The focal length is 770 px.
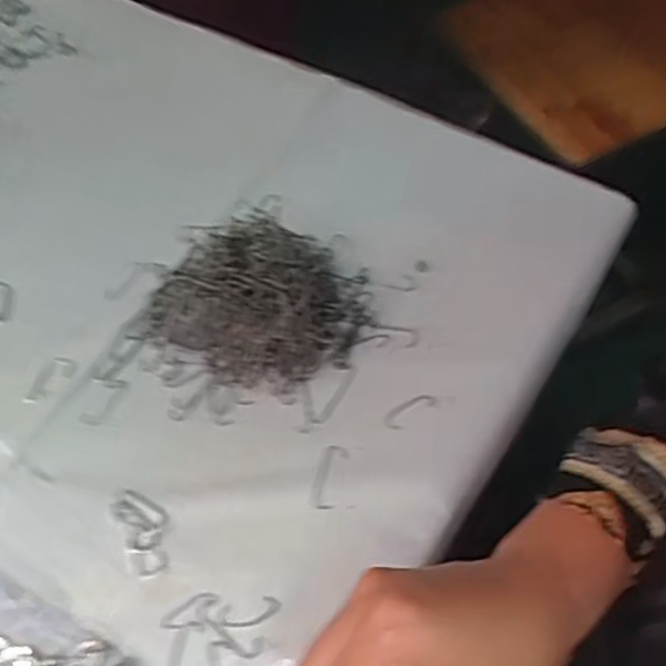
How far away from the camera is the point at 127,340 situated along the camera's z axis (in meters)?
0.55

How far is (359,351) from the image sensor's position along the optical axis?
1.737 ft

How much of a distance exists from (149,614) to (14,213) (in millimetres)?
337

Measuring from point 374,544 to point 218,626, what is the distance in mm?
102

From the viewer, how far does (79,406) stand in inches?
20.75

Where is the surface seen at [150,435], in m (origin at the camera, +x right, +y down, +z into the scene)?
(-0.120, 0.068, 0.513)

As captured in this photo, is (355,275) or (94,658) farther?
(355,275)

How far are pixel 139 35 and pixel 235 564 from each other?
19.74 inches

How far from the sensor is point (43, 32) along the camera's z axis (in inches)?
28.26

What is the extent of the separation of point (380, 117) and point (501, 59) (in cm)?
70.1

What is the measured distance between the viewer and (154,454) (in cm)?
50.3

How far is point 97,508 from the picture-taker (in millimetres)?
488

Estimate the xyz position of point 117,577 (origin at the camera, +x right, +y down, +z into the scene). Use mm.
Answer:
(-129, 146, 465)

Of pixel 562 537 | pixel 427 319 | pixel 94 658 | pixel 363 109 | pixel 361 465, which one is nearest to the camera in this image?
pixel 562 537

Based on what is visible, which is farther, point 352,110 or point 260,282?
point 352,110

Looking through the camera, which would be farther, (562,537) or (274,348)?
(274,348)

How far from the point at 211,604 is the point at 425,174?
38.0 centimetres

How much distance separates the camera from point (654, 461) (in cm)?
34.3

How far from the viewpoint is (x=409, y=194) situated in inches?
25.86

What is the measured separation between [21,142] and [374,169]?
11.71 inches

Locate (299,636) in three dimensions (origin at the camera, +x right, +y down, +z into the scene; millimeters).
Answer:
(-19, 173, 440)

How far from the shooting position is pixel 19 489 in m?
0.50

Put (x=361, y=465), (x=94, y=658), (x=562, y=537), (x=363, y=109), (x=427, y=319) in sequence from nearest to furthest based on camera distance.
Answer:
(x=562, y=537), (x=94, y=658), (x=361, y=465), (x=427, y=319), (x=363, y=109)
